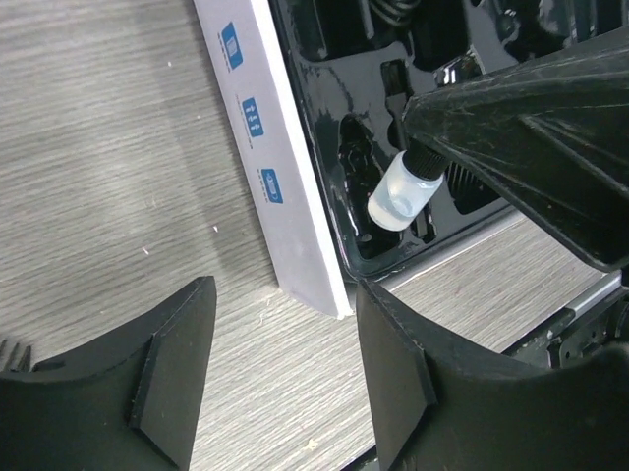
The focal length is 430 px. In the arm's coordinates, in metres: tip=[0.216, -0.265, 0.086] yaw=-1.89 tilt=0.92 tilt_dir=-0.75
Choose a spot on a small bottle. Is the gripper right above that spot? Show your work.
Small bottle: at (412, 181)
Where the gripper would land: (216, 265)
Offset right in the image ≈ 0.051 m
Offset up in the image ≈ 0.038 m
Image right, in the arm's axes = (cos(yaw), sin(yaw)) = (cos(-1.89), sin(-1.89)) = (-0.314, -0.949)
Image up, in the arm's axes = (-sin(yaw), cos(yaw)) = (0.949, -0.314)
Move = offset right × image right + offset up × image up = 0.051 × (-0.314, -0.949) + 0.038 × (0.949, -0.314) = (0.020, -0.060) m
Target = tip + move = (0.216, -0.265) + (0.020, -0.060) = (0.236, -0.325) m
Length of the move = √(0.020² + (-0.060)²) = 0.063 m
Lined up (within 0.02 m)? 0.063 ≥ 0.02, so no
